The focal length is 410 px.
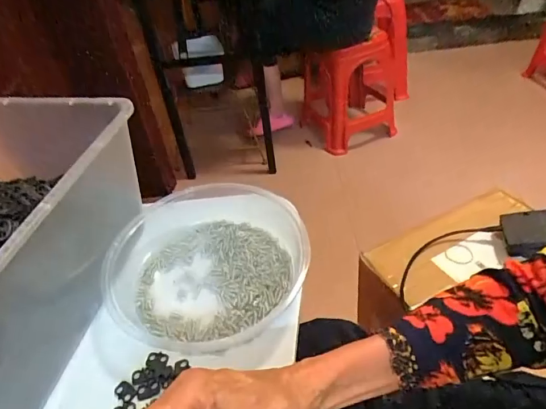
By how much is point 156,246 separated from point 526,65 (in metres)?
2.47

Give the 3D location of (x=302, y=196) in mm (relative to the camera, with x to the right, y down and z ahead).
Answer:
(150, -39, 2079)

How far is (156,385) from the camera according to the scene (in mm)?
328

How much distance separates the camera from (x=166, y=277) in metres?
0.41

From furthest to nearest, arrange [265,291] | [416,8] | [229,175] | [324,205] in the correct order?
[416,8] > [324,205] > [229,175] > [265,291]

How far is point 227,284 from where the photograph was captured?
1.275 ft

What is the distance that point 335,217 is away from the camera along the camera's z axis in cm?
222.5

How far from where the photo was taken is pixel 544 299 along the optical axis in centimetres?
30.7

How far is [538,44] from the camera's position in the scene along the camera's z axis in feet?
7.37

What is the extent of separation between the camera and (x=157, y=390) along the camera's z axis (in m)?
0.33

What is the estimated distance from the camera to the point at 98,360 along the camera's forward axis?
35.3cm

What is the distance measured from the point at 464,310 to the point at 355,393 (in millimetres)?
107

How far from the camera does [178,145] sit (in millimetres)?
1872

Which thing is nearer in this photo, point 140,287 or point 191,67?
point 140,287

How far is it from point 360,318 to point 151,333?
0.51 m

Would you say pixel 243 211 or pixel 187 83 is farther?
pixel 187 83

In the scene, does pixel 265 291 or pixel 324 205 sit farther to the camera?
pixel 324 205

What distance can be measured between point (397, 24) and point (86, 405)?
2082mm

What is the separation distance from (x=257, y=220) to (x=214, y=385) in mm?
218

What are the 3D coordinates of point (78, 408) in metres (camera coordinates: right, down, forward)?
(-0.154, 0.162, 0.322)

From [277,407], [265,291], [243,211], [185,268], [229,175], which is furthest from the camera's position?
[229,175]

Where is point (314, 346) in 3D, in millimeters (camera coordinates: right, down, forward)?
(62, 212, 604)

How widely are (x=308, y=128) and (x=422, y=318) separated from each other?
5.560 ft
